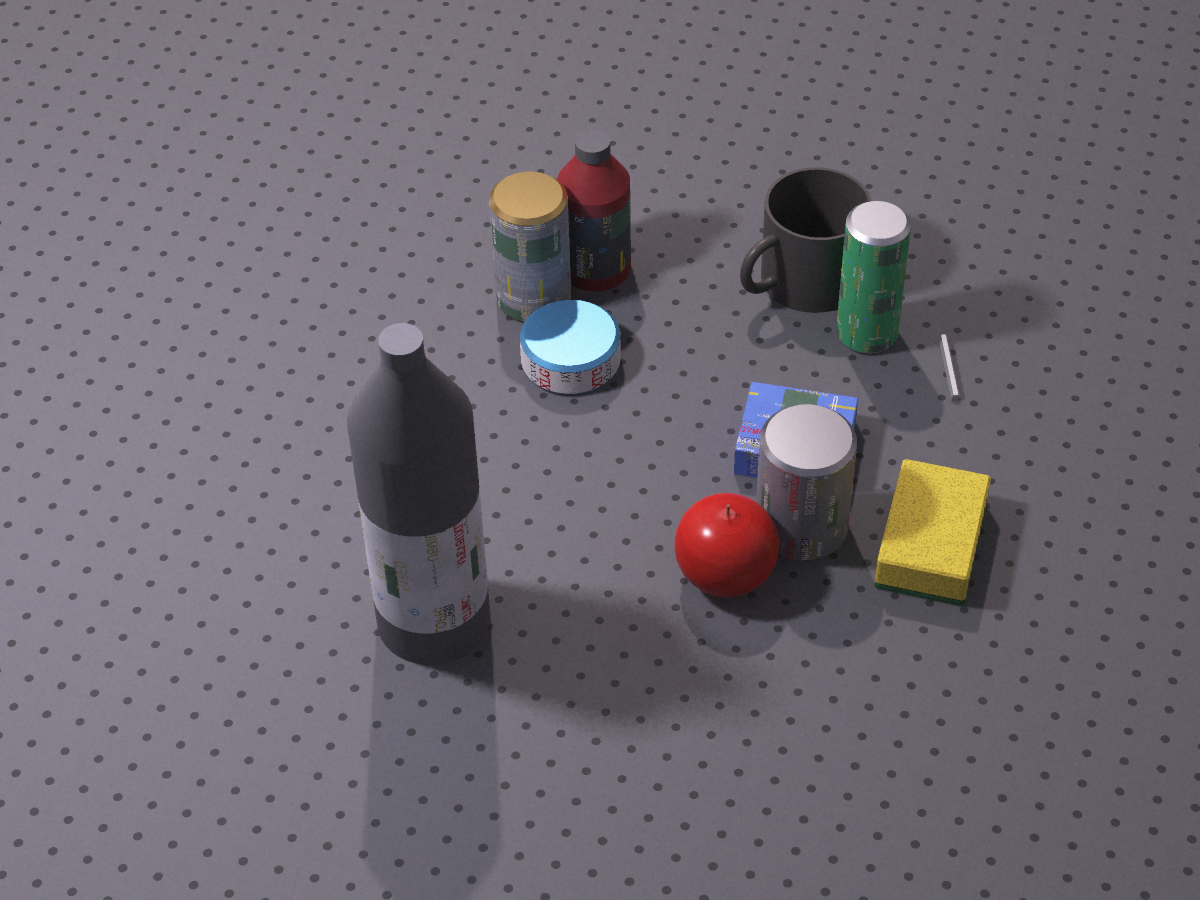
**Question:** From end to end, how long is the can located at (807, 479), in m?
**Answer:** 0.13 meters

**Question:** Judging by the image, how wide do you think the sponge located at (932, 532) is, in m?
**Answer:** 0.07 meters

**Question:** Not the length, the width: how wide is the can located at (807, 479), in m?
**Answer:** 0.07 meters

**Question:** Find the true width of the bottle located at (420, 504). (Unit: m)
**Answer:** 0.09 meters

